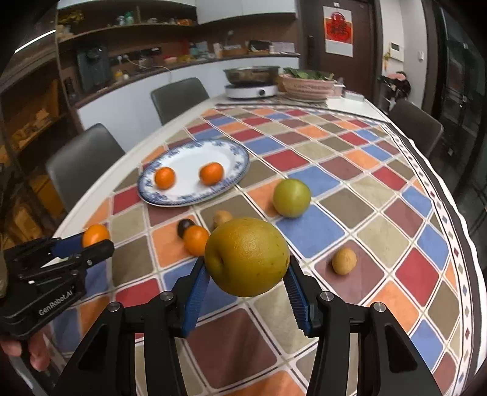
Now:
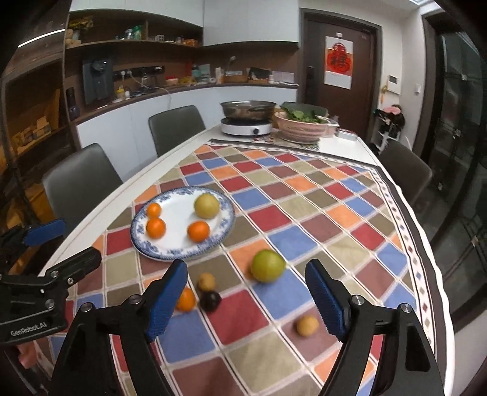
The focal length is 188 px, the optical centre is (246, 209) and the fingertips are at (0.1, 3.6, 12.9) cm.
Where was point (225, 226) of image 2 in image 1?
[240, 168]
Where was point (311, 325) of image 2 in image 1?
[350, 259]
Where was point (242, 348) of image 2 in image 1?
[270, 296]
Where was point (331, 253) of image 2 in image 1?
[355, 190]
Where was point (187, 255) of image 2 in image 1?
[199, 197]
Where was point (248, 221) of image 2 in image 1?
[264, 163]
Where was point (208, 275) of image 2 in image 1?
[225, 212]
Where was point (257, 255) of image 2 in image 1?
[280, 186]
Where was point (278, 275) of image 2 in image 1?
[304, 208]
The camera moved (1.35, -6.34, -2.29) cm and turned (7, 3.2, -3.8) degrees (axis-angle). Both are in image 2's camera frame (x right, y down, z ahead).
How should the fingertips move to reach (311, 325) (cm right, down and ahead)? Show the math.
In image 1: (350, 259)
Lens distortion: too large to triangulate
Estimated depth ≈ 18.8 cm
Right of the camera ≈ 7.9 cm
Down from the camera ≈ 14.1 cm
From the fingertips = (right, down, depth) - fingertips = (7.9, 14.1, 18.8) - (0.1, 3.6, 12.9) = (7.8, 10.5, 5.9) cm
If I closed now, would that point be between the fingertips? no
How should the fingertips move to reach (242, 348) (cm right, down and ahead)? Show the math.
In image 1: (270, 296)
Lens distortion: too large to triangulate
Estimated depth ≈ 18.6 cm
Right of the camera ≈ -0.5 cm
Down from the camera ≈ 17.2 cm
From the fingertips = (right, down, depth) - fingertips = (-0.5, 17.2, 18.6) - (0.1, 3.6, 12.9) = (-0.6, 13.6, 5.7) cm
If I closed now, would that point be between the fingertips? no
